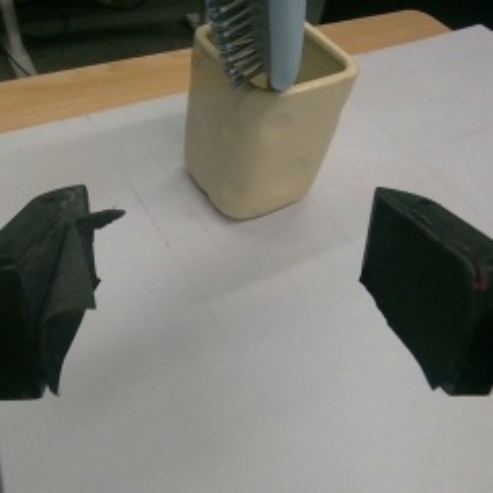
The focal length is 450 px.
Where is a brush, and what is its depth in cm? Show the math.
Position in the image: (257, 25)
Endpoints: (216, 45), (300, 45)
Span in the image = 300 − 216 = 84 px
Physical span ≈ 3.8 cm
Distance from the camera = focal length × physical span / span in the image = 450 × 3.8 / 84 = 20.4 cm
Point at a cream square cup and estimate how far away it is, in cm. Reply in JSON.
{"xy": [259, 130], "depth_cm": 25.0}
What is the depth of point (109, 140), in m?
0.359
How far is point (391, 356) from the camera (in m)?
0.270
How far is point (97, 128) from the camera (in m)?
0.366
